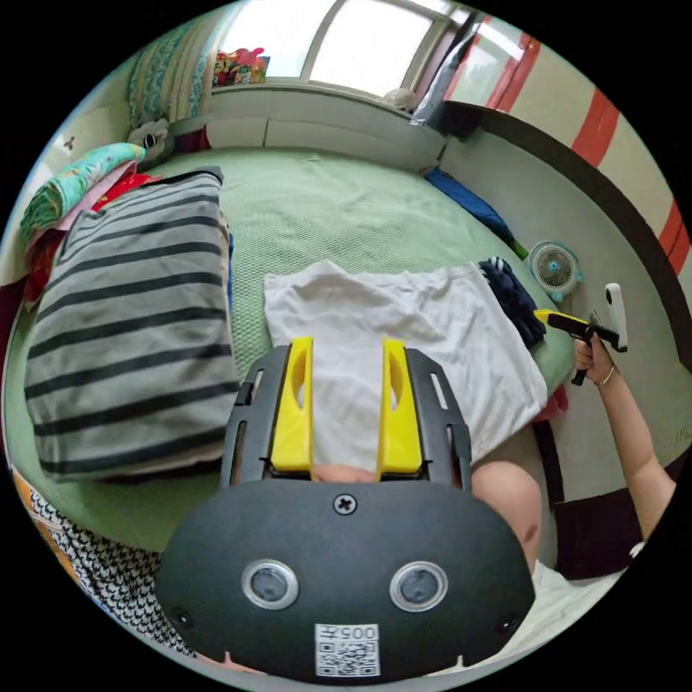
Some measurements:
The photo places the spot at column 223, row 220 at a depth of 0.203 m.
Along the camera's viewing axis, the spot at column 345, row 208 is 0.434 m out.
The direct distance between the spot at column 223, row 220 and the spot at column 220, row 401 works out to 0.231 m.
